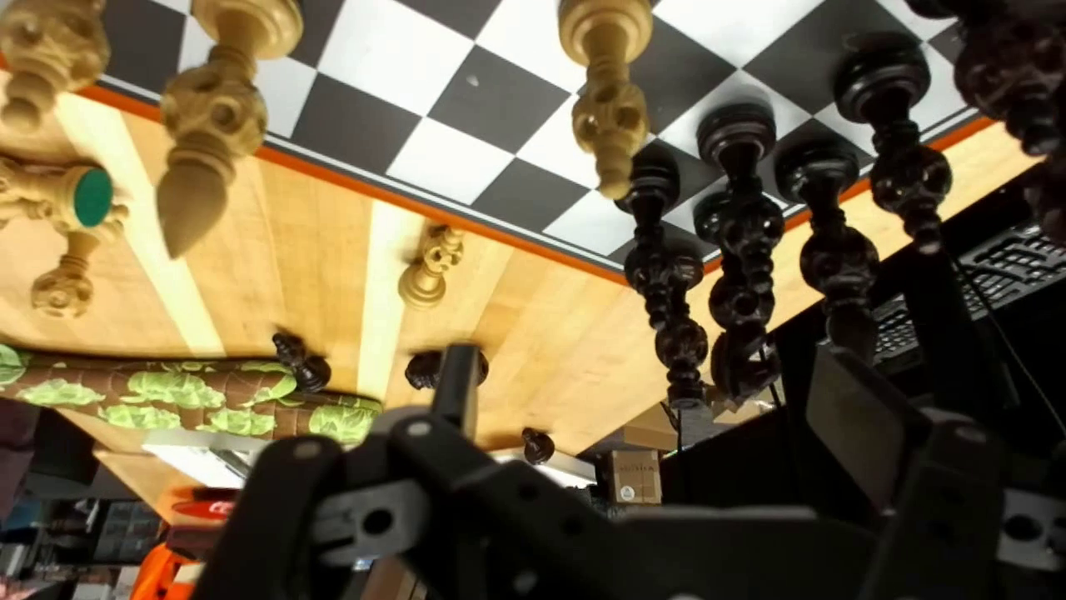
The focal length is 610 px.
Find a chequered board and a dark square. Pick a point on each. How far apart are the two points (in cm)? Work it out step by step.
Chequered board: at (420, 94), depth ≈ 21.7 cm
Dark square: at (497, 102), depth ≈ 22.0 cm
Gap in the image plane ≈ 2.7 cm
Depth gap = 22.0 - 21.7 = 0.3 cm
Distance = √(gap in the image plane² + depth gap²) = √(2.7² + 0.3²) = 2.7 cm
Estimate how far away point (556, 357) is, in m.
0.490
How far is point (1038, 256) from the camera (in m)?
0.791
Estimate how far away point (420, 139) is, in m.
0.238
